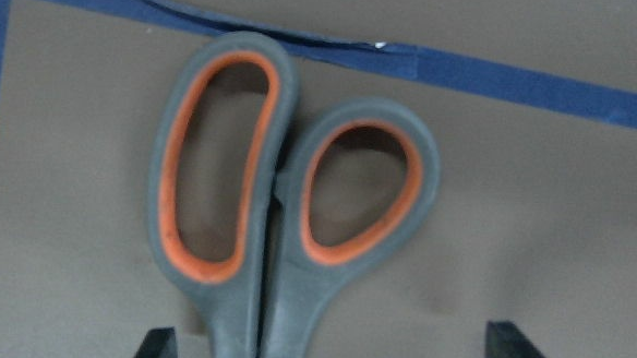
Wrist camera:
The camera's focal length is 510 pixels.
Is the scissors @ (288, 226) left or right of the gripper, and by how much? 1.2 cm left
